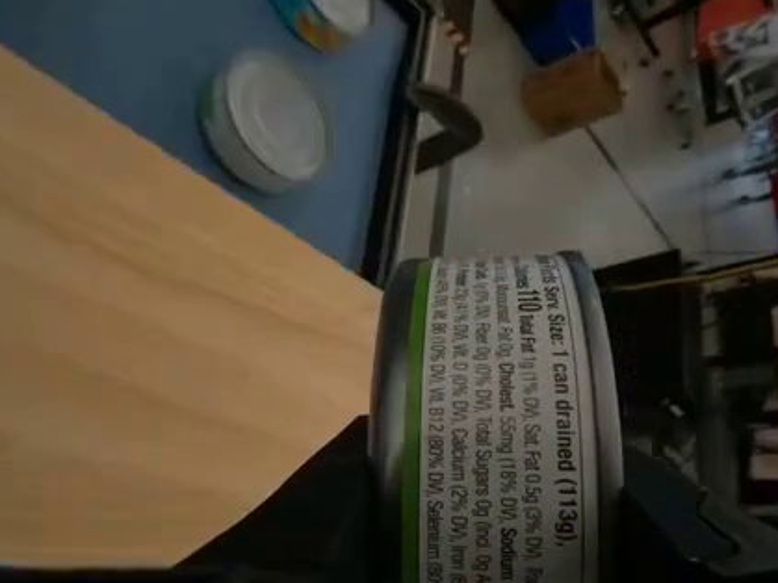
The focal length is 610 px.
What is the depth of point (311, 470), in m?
0.08
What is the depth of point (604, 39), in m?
3.44
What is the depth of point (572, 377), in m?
0.09
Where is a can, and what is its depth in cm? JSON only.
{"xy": [496, 431], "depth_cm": 8.2}
